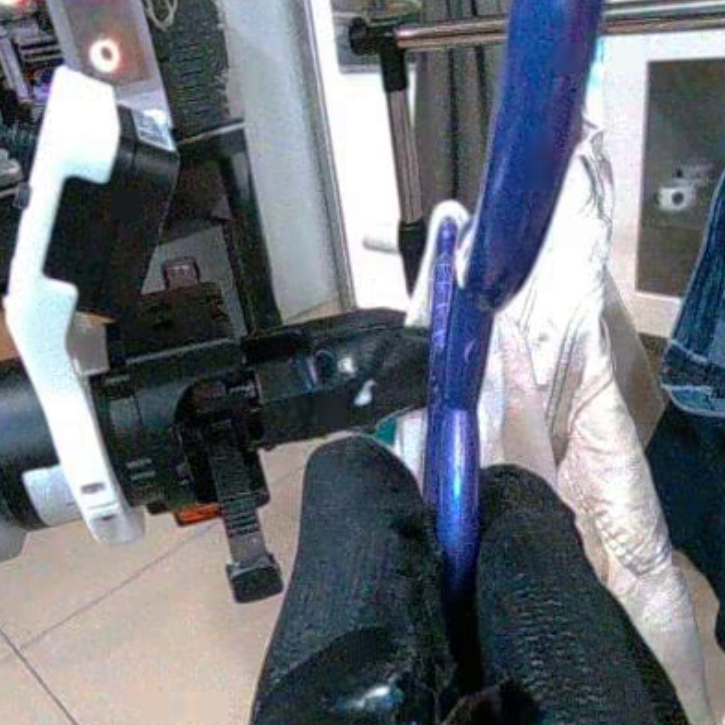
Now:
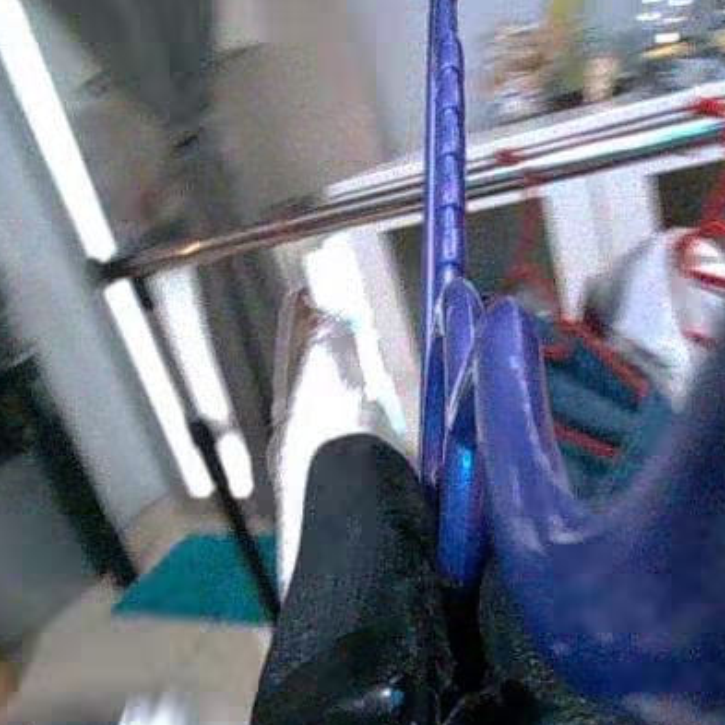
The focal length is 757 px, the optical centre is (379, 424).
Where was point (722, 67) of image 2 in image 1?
out of view
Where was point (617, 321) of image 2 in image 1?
out of view
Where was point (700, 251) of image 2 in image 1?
out of view
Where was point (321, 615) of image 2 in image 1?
on the gripper
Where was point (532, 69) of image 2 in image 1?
out of view
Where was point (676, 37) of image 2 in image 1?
out of view
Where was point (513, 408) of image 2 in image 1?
moved
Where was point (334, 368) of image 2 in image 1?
[590, 192]
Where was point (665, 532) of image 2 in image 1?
on the gripper
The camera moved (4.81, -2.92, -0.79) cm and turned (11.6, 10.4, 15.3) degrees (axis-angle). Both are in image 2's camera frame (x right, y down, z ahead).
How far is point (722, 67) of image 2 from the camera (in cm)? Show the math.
Match in image 1: out of view, so can't triangulate
Estimated depth ≈ 95.2 cm
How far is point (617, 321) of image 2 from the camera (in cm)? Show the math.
Match in image 1: out of view, so can't triangulate
Estimated depth ≈ 55.9 cm
